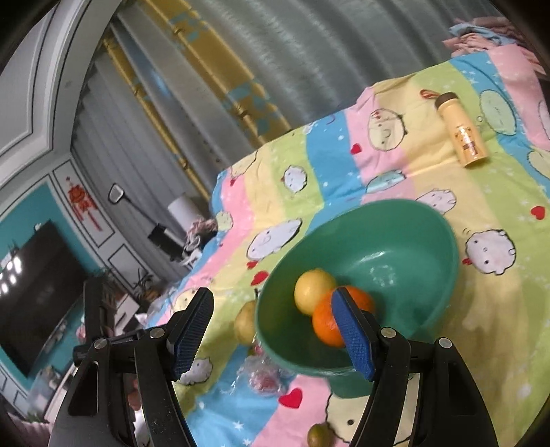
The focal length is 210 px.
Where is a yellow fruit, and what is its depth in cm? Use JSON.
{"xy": [316, 283], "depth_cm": 22.1}
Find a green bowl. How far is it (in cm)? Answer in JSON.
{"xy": [396, 250], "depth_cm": 23.1}
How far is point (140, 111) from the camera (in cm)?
110.1
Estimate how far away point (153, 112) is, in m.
1.042
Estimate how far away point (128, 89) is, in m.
1.001
